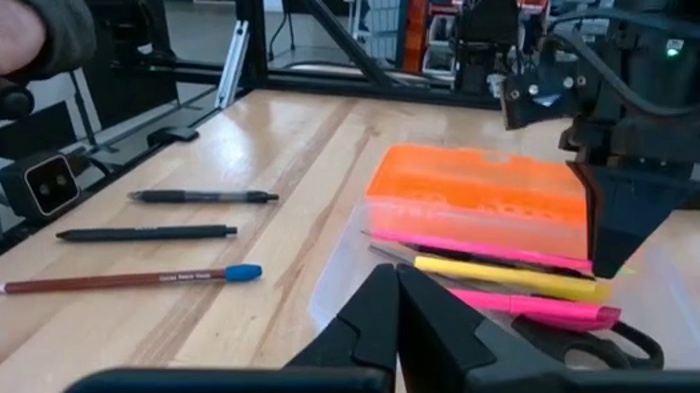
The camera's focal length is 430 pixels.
farther one between the surface at (220,133) and the surface at (695,221) = surface at (220,133)
farther one between the surface at (618,248) and the surface at (158,117) = surface at (158,117)
farther one between the surface at (620,144) and the surface at (207,263) = surface at (207,263)
sensor-to-surface at (244,292) distance (meters) = 0.30
the surface at (220,133) ↔ the surface at (207,263) distance (meters) = 0.26
